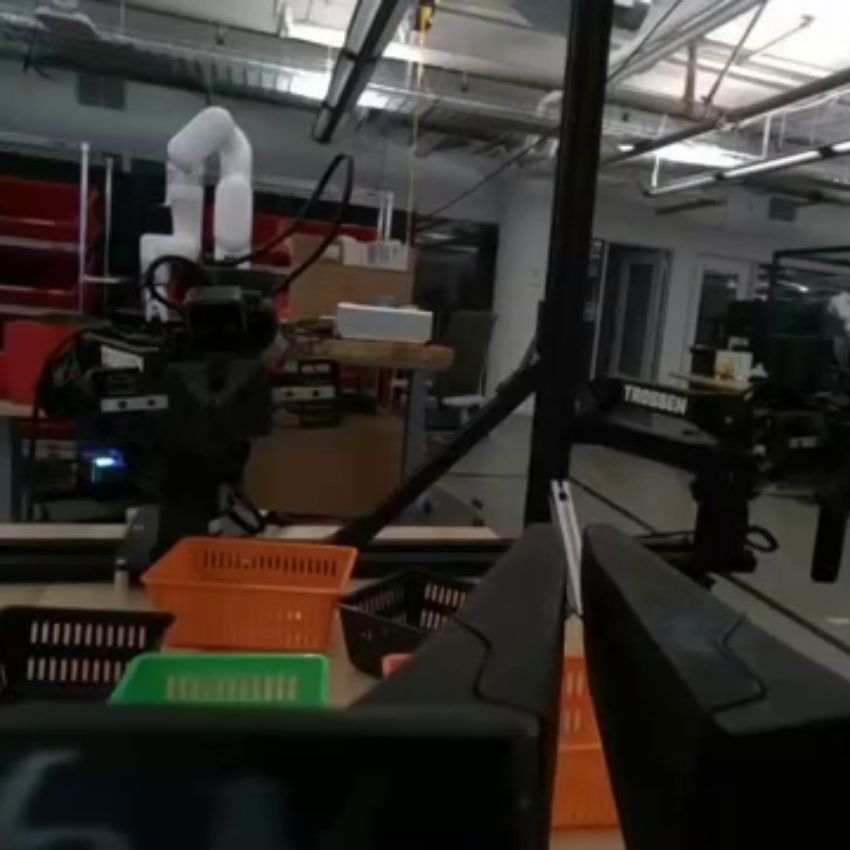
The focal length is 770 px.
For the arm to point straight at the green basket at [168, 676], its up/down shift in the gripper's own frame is 23.6 cm down.
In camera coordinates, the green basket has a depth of 45.6 cm.
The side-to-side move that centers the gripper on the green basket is 21.8 cm to the left.
